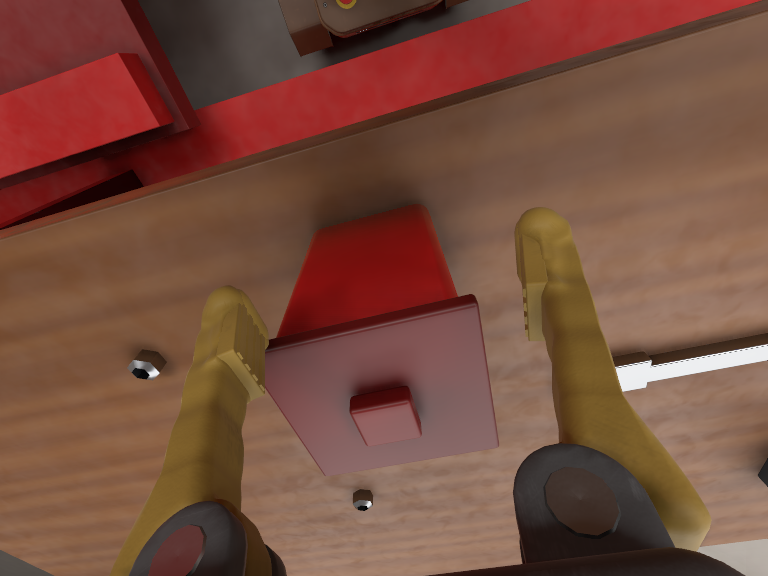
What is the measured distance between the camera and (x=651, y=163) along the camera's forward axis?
9.50 inches

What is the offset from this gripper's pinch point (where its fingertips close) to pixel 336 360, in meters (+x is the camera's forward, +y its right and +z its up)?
(0.013, -0.019, -0.034)

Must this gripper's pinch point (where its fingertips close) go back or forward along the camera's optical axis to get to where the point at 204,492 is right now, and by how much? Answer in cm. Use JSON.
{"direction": "back", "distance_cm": 6.4}

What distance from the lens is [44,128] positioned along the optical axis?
2.155 ft

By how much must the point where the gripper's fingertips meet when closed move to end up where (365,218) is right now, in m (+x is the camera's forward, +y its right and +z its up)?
(0.115, -0.012, 0.047)

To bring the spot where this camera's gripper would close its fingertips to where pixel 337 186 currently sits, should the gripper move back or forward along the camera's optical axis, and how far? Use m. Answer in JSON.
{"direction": "forward", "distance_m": 0.110}

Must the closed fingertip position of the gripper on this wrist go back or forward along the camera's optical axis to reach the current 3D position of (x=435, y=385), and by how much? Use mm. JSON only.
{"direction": "forward", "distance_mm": 23}

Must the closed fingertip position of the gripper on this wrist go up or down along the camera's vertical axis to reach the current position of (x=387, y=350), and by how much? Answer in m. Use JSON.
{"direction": "down", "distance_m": 0.030}

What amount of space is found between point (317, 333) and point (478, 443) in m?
0.107

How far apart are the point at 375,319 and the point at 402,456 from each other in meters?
0.092

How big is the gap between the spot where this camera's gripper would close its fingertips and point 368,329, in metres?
0.021

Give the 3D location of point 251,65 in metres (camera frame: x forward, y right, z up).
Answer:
(0.960, -0.365, 0.613)

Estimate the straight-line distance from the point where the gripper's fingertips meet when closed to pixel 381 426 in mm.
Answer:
70

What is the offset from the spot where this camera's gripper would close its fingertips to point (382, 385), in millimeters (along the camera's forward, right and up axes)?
(22, 1, -48)

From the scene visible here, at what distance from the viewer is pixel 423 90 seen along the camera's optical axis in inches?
30.46

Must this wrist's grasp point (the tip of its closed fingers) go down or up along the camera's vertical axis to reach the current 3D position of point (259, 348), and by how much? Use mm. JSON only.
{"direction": "down", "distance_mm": 26}

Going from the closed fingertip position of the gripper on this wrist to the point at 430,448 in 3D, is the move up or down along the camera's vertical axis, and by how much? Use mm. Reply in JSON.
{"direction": "down", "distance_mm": 89}

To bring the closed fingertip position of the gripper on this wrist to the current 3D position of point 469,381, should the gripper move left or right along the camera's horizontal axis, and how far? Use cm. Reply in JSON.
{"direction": "right", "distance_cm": 4.0}

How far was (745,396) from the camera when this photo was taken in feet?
1.246

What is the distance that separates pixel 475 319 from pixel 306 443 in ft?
0.364
